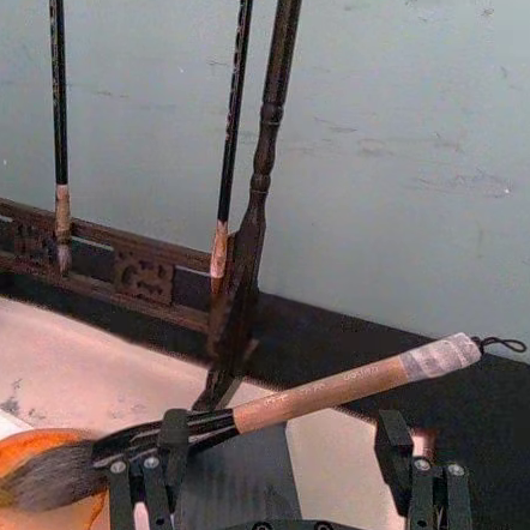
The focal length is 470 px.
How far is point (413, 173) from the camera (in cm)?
42.1
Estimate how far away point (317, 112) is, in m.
0.430
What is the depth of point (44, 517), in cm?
22.1
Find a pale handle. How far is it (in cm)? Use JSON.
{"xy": [440, 357], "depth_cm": 20.6}
